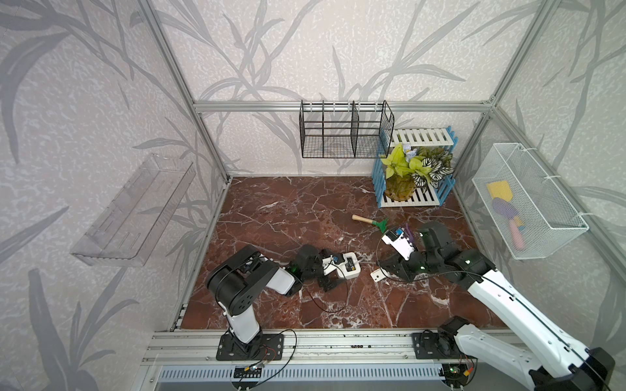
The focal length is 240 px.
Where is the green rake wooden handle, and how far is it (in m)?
(382, 224), 1.042 m
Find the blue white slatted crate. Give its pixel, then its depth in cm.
(434, 195), 112.9 cm
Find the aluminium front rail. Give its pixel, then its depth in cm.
(300, 346), 76.6 cm
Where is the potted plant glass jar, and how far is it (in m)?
(409, 169), 0.921 m
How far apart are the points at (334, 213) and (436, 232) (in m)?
0.574
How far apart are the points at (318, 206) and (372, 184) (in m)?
0.293
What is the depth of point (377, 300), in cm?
84.3
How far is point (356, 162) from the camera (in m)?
1.218
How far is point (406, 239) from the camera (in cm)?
64.8
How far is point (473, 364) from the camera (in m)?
0.713
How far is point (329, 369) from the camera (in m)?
0.716
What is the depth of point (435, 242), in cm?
57.5
